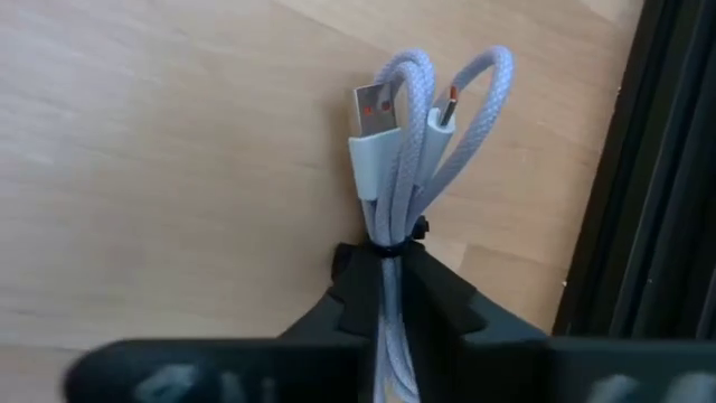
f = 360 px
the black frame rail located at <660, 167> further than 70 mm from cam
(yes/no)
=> Yes.
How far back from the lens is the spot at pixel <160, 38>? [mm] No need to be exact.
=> Approx. 77 mm.
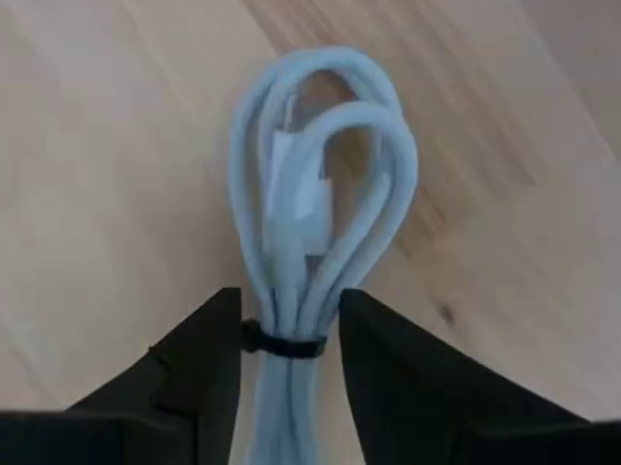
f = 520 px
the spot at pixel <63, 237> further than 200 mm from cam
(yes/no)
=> No.
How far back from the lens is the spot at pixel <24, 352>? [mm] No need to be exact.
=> Approx. 126 mm.
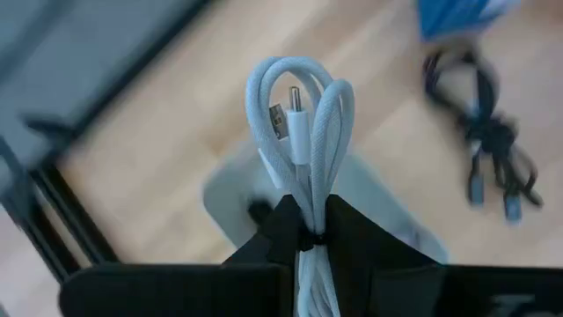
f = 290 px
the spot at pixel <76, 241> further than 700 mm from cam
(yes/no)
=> No.
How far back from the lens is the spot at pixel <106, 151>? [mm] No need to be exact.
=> Approx. 382 mm.
